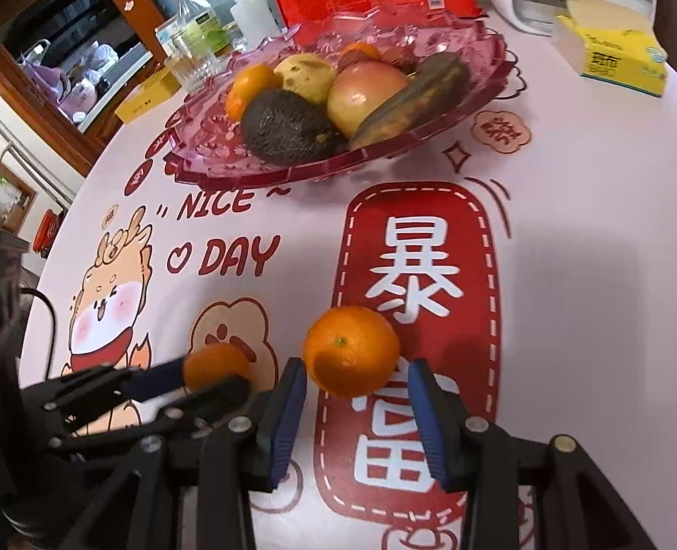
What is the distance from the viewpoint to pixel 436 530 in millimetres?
109

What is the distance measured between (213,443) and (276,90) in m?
0.217

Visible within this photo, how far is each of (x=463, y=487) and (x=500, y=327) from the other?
0.103 m

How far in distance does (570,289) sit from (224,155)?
25.8 cm

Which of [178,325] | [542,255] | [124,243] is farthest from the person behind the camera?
[124,243]

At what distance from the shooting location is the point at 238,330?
0.192m

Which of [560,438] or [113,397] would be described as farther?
[113,397]

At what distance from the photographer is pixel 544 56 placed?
23.1 centimetres

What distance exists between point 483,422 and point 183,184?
13.12 inches

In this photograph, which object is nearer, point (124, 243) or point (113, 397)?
point (113, 397)

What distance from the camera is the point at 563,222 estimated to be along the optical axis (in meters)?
0.156

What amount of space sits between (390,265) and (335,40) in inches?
10.47

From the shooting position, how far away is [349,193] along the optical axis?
0.697 ft

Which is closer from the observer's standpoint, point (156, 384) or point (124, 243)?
point (156, 384)

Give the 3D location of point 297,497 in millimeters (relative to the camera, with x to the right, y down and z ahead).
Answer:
(-25, 123, 137)

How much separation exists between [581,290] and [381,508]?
16.4cm

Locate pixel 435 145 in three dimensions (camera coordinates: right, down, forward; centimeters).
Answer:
(7.2, -9.9, 21.0)

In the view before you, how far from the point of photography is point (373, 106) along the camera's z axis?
0.555 feet

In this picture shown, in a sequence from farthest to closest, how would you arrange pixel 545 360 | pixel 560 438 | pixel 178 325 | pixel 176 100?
pixel 176 100 → pixel 178 325 → pixel 545 360 → pixel 560 438

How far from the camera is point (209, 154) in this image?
0.682 feet

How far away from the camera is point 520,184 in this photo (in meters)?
0.176

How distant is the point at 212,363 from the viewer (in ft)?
0.492

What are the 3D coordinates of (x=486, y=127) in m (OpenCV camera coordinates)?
(0.116, -0.120, 0.205)
